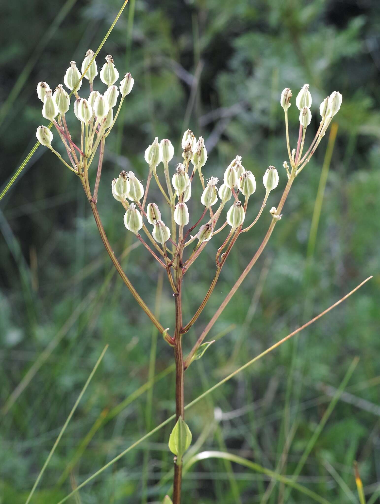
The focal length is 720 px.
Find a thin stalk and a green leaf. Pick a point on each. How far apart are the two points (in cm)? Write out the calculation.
Thin stalk: at (243, 272), depth ≈ 22.4 cm
Green leaf: at (179, 439), depth ≈ 21.9 cm
Difference in the image plane ≈ 5.5 cm
Depth difference = 22.4 − 21.9 = 0.5 cm
Total distance = √(difference in the image plane² + depth difference²) = √(5.5² + 0.5²) = 5.5 cm
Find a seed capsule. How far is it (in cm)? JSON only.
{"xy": [90, 68], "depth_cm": 24.3}
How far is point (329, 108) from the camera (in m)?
0.230
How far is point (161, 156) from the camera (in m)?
0.232
